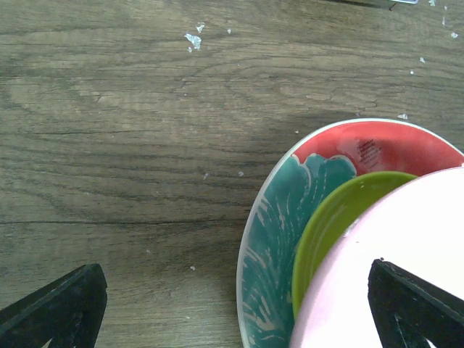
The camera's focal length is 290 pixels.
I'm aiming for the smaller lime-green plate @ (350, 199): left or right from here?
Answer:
Right.
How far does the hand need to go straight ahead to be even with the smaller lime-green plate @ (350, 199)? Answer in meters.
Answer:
0.083 meters.
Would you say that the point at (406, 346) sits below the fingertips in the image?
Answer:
Yes.
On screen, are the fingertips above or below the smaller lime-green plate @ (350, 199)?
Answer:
Below.
